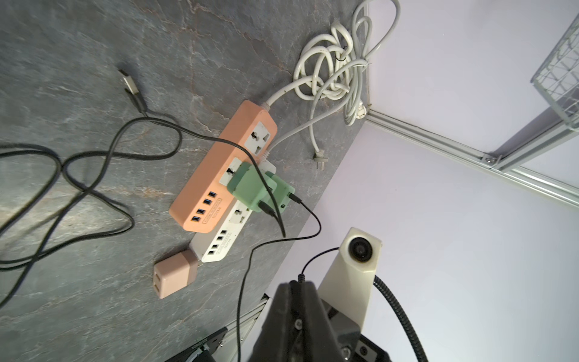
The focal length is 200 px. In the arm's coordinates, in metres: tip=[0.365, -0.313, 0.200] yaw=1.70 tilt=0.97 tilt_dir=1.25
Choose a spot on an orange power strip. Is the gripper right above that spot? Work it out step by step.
Orange power strip: at (204, 199)
Spot straight below the gripper: (119, 141)
Offset right in the picture ~ 0.029 m
Offset up in the picture ~ -0.079 m
Picture right, in the arm's axes = (cos(yaw), sin(yaw)) = (cos(1.70), sin(1.70)) = (-0.129, 0.992)
Picture up, in the arm's axes = (-sin(yaw), cos(yaw)) = (-0.992, -0.129)
Move = offset right * picture right + offset up * picture up = 0.029 * (-0.129, 0.992) + (-0.079) * (-0.992, -0.129) = (0.075, 0.039) m
Goal = tip + move = (0.365, -0.313) + (0.075, 0.039) = (0.440, -0.274) m
Length of the move = sqrt(0.075**2 + 0.039**2) = 0.085 m
Lined up (within 0.02 m)? 0.085 >= 0.02, so no
